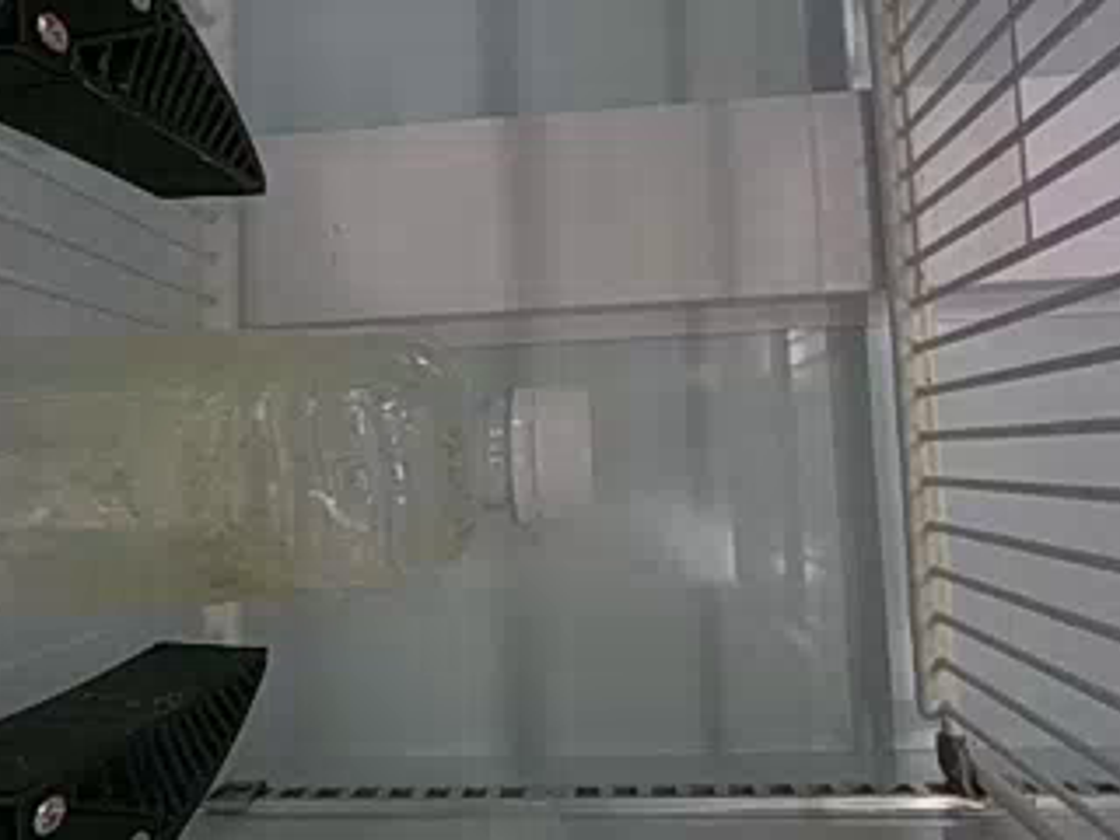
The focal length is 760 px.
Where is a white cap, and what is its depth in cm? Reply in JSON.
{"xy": [551, 411], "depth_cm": 16.3}
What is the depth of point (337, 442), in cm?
15.5
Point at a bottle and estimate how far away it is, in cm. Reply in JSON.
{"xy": [204, 467], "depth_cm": 15.4}
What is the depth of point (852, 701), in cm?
31.9
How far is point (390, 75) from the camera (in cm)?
34.2
